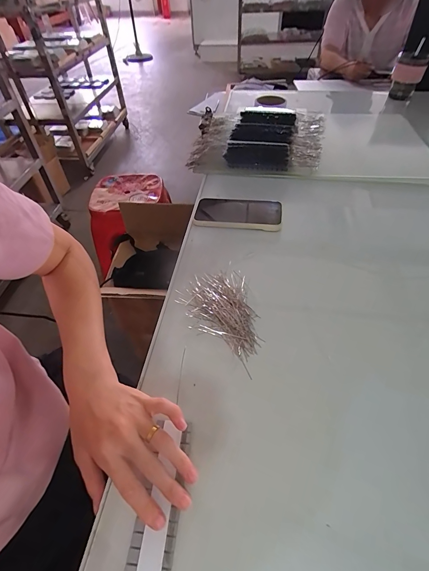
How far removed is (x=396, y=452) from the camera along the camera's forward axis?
0.32 meters

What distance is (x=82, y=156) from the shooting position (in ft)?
7.25

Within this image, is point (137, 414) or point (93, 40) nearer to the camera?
point (137, 414)

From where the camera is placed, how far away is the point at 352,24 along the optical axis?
4.043 ft

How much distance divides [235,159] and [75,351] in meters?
0.51

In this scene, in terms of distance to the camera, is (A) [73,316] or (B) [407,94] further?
(B) [407,94]

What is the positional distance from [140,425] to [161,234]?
0.80 metres

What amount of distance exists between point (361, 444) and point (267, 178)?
1.766 ft

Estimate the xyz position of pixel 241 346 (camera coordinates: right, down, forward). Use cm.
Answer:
(3.4, 7.8, 38.7)

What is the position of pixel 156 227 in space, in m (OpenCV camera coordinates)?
(-0.193, -0.194, 1.014)

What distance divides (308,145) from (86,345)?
0.62 m

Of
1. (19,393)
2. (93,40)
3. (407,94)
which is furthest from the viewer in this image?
(93,40)

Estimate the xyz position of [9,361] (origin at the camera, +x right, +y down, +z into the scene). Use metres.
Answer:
(-0.257, 0.095, 0.380)

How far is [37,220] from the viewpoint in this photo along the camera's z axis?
0.33m

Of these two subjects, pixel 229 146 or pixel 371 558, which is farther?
pixel 229 146

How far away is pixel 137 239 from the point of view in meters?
1.06

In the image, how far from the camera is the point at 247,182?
688 millimetres

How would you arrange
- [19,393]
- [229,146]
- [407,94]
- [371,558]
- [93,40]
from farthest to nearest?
[93,40]
[407,94]
[229,146]
[19,393]
[371,558]

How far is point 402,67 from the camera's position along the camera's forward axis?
0.99 m

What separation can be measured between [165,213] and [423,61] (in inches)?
36.30

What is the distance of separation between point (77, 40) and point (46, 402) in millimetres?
2725

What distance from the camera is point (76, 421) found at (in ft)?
1.03

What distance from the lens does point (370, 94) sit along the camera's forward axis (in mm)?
1130
